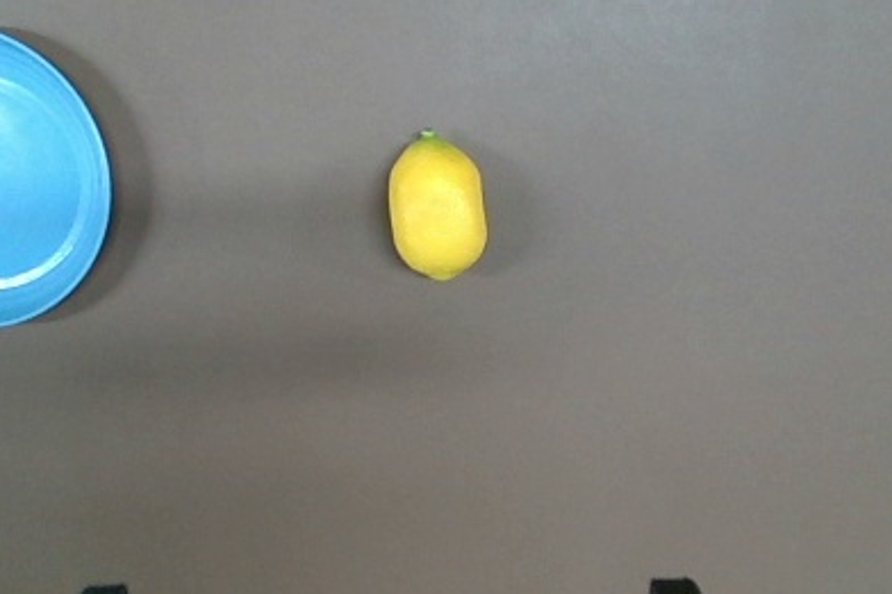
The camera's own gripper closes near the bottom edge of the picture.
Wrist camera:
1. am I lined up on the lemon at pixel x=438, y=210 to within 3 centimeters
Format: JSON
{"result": false}
